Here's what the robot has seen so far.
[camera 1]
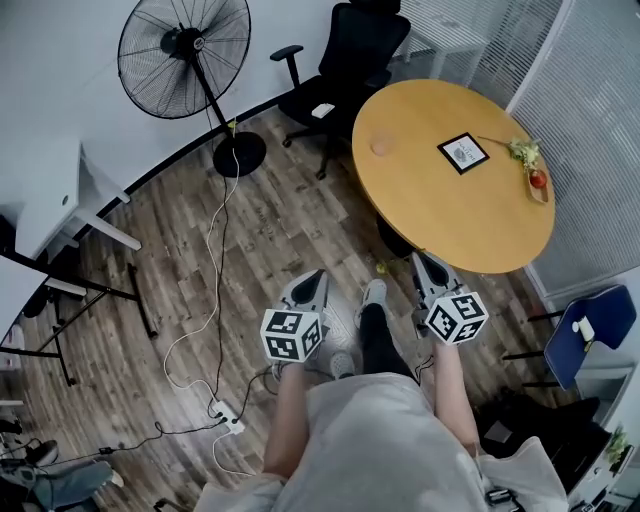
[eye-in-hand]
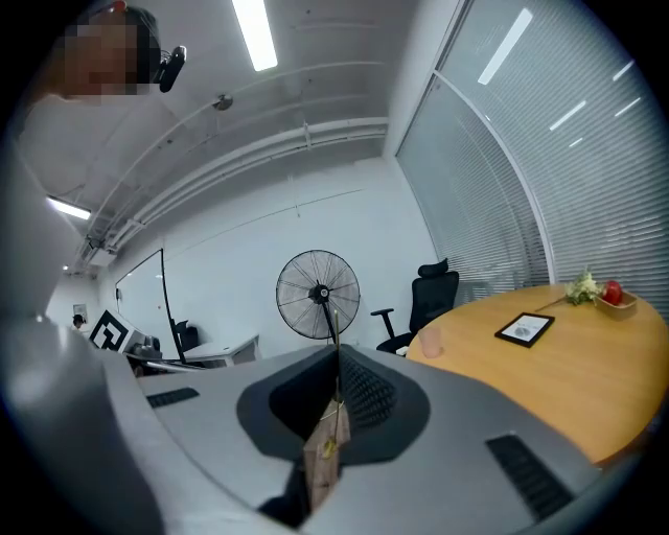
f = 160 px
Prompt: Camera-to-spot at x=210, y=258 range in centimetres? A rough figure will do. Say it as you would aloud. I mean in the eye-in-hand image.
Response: one hundred seventy-six centimetres

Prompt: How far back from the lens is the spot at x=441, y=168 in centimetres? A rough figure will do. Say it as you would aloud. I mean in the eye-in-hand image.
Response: one hundred nine centimetres

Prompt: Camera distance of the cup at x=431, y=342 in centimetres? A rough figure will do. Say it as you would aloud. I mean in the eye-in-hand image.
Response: forty-eight centimetres

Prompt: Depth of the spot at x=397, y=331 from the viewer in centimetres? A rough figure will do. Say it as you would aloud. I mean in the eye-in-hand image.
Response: one hundred sixty-eight centimetres

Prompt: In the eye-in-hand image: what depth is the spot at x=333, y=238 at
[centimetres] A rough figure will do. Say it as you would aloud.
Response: one hundred seventy-nine centimetres

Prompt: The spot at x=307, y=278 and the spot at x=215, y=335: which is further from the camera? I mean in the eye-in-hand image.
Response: the spot at x=215, y=335

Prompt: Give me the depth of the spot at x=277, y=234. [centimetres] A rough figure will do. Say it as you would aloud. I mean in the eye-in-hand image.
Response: one hundred eighty centimetres

